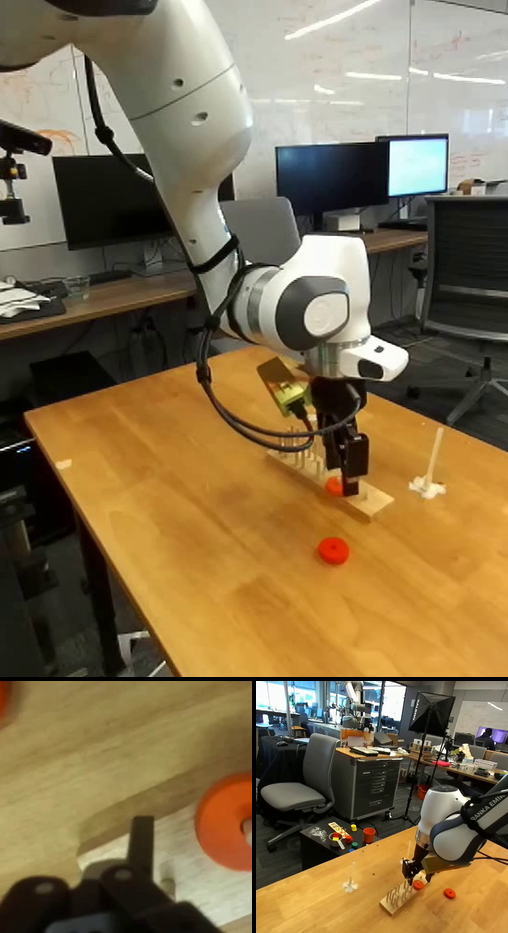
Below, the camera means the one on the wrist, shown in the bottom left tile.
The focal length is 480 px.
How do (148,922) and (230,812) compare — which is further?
(230,812)

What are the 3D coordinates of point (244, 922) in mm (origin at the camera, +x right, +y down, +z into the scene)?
(52, 50, 211)

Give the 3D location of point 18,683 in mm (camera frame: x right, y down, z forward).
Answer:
(-39, -45, 177)

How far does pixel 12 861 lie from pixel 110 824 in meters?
0.05

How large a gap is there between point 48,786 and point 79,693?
4.0 cm

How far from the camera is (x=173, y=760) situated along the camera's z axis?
18.3 cm

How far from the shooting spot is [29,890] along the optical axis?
0.374ft

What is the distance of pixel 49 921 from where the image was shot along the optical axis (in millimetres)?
107

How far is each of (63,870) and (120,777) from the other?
0.162ft

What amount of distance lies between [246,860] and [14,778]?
0.09m

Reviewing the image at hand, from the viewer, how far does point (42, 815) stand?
0.20 metres

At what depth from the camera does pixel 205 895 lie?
19.4cm

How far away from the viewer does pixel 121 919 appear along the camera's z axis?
0.11m

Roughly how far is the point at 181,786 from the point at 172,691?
0.121ft

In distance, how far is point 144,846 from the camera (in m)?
0.14

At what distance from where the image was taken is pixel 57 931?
11.0cm

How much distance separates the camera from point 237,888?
7.49 inches

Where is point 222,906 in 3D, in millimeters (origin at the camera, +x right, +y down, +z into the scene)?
(39, 40, 195)

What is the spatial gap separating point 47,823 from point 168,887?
0.06 meters
